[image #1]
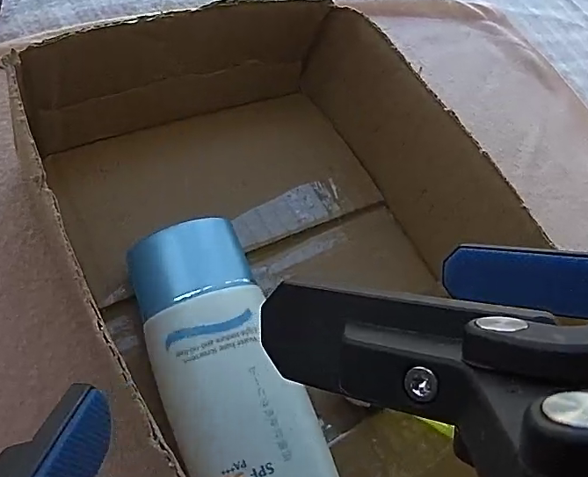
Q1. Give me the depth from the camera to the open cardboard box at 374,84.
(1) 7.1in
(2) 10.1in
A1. 2

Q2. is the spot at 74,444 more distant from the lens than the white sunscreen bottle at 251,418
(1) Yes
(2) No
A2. 2

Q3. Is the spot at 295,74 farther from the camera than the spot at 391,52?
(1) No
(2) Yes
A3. 2

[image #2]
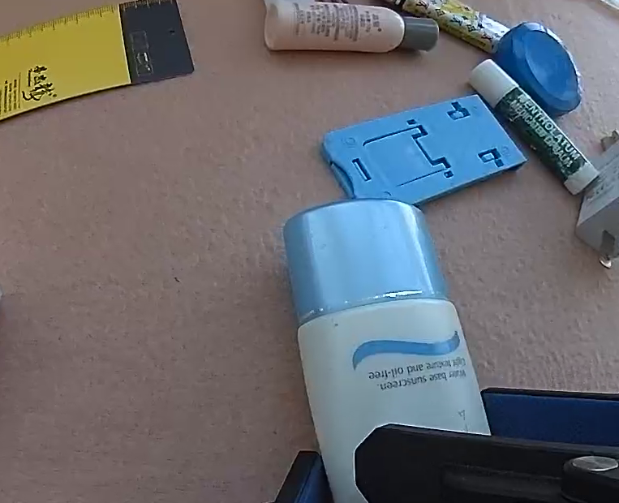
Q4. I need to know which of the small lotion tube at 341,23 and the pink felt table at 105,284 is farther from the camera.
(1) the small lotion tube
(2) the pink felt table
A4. 1

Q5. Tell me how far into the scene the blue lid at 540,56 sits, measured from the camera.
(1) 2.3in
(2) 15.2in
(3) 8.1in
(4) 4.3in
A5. 3

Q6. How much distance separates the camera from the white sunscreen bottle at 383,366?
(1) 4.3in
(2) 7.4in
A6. 1

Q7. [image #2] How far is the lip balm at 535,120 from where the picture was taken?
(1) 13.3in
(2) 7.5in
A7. 2

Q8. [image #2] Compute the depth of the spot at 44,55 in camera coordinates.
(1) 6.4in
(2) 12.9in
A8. 1

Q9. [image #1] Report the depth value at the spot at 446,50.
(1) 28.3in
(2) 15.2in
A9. 2

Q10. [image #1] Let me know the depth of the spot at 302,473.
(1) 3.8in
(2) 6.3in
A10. 2

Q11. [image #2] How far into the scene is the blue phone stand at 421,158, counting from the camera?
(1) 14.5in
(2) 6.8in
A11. 2

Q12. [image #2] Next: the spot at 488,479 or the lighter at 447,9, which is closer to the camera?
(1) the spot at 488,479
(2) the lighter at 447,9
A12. 1

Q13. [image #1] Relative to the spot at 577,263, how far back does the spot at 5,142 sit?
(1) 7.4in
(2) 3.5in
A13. 2

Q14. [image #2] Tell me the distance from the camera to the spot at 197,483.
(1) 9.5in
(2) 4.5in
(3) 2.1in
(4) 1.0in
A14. 2

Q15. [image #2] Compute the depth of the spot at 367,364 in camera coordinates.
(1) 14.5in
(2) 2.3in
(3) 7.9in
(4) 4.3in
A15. 4

